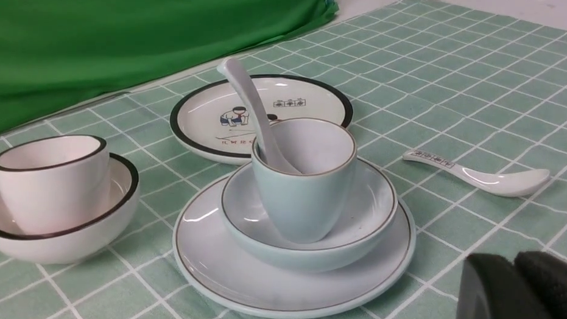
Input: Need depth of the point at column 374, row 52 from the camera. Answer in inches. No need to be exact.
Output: 30 inches.
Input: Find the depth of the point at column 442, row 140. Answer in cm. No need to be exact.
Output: 56 centimeters.
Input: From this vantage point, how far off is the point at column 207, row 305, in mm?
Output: 380 millimeters.
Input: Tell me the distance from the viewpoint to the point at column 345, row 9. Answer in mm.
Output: 942 millimeters.
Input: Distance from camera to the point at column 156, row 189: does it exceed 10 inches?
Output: Yes.
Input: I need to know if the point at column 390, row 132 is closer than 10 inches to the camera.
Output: No.
